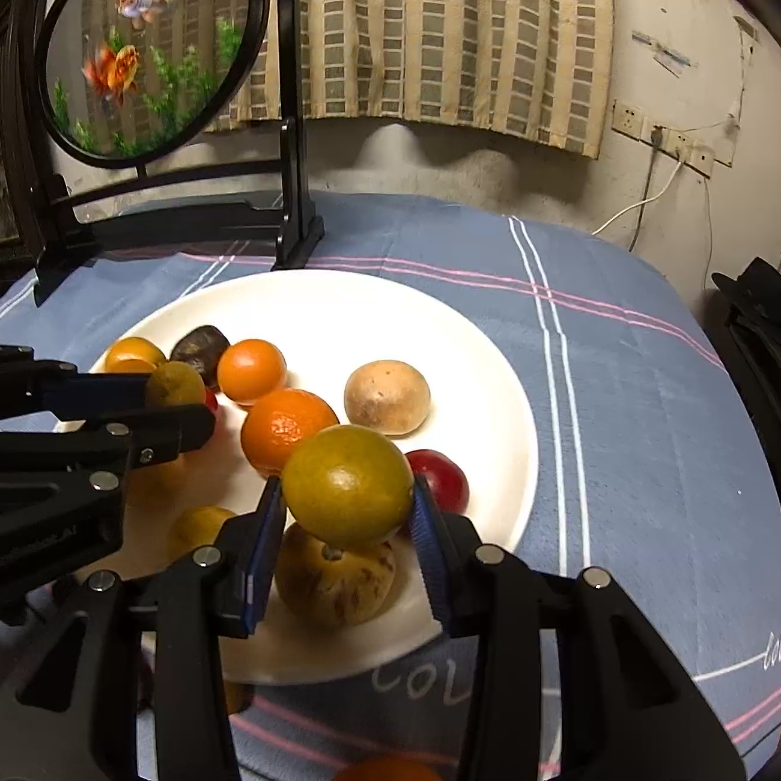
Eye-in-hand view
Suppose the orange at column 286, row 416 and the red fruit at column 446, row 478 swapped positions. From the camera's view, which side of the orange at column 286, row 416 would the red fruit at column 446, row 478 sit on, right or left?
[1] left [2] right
1
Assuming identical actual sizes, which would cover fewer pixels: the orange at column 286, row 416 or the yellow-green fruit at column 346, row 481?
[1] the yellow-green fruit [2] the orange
2
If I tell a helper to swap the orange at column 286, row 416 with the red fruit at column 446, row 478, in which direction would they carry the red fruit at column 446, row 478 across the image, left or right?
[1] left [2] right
1
